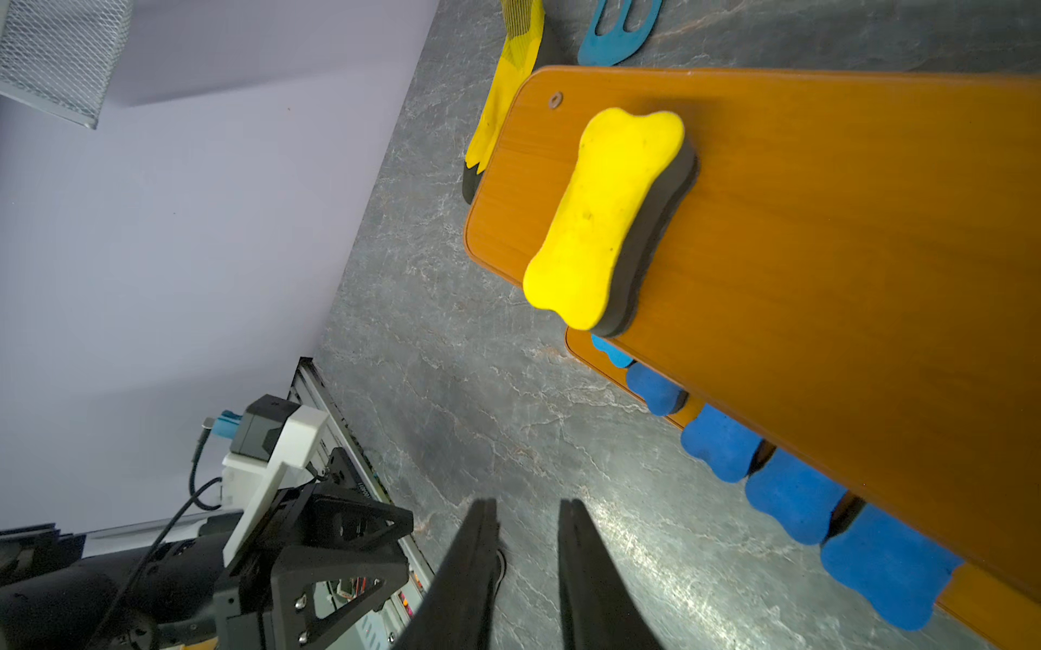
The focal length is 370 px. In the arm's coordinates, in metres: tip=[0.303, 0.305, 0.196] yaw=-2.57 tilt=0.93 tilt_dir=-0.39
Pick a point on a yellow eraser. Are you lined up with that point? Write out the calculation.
Yellow eraser: at (634, 172)
Going straight down, the gripper lands at: (700, 460)
Offset right in the image: about 0.028 m (measured in the arm's xy plane; from this camera angle, the point appears left of the landing spot)
Offset up in the image: about 0.096 m
Image right, in the arm's axes = (cos(yaw), sin(yaw)) = (cos(-2.57), sin(-2.57)) = (-0.841, -0.541)
Image up, in the arm's axes = (-sin(yaw), cos(yaw)) = (0.541, -0.841)
Move = offset right * image right + offset up * image up = 0.028 * (-0.841, -0.541) + 0.096 * (0.541, -0.841) = (0.028, -0.096) m
New position = tip + move = (0.303, 0.305) + (0.028, -0.096) = (0.331, 0.209) m
Length of the move = sqrt(0.028^2 + (-0.096)^2) = 0.100 m
Lined up (within 0.02 m)? 0.100 >= 0.02, so no
